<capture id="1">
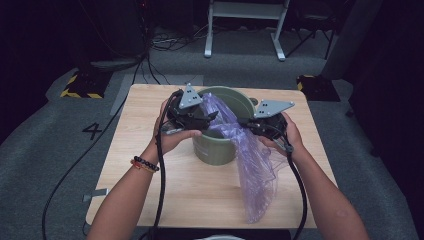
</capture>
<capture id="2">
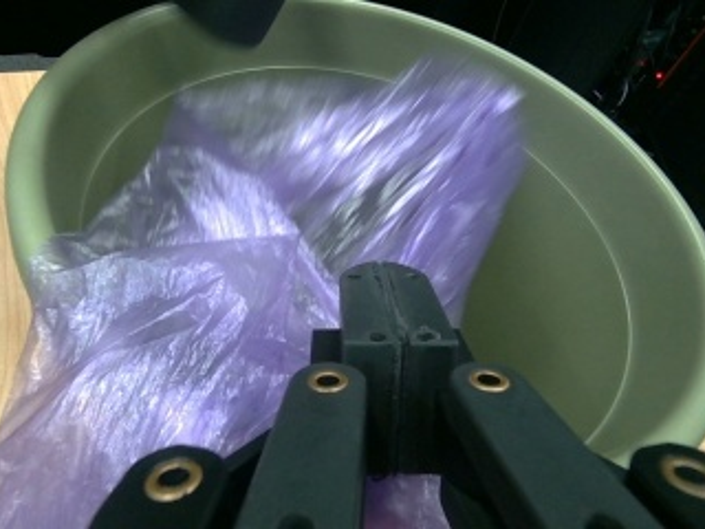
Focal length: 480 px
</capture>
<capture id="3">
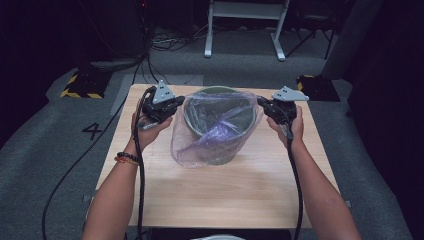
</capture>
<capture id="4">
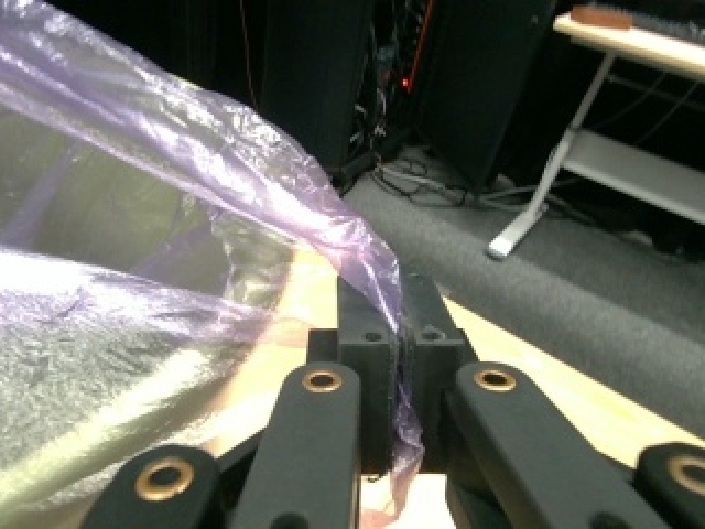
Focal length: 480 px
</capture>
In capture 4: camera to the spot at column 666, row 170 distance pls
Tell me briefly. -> About 163.5 cm from the camera.
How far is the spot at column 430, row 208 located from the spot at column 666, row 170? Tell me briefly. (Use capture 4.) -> ~79.3 cm
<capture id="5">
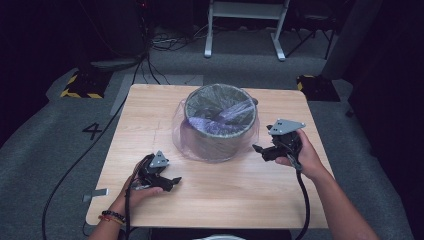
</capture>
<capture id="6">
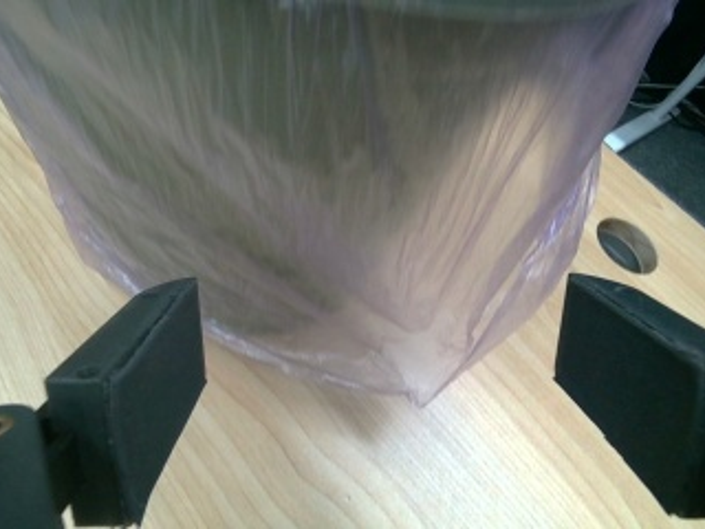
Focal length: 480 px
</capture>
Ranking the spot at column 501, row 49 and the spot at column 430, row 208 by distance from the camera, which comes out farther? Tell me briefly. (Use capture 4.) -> the spot at column 430, row 208
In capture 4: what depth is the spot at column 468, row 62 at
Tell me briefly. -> 165.4 cm.
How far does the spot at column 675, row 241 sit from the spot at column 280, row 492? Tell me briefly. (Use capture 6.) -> Just about 34.4 cm.
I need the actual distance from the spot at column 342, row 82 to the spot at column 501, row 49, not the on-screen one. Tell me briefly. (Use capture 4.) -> Somewhere around 51.1 cm.
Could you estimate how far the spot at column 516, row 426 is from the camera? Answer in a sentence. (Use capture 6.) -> The camera is 25.6 cm from the spot at column 516, row 426.
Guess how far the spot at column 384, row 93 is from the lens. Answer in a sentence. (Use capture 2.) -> It's roughly 22.7 cm from the lens.
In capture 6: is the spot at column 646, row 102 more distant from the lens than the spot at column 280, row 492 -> yes
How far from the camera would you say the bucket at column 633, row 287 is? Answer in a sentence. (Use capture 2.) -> I'd say 18.0 cm.
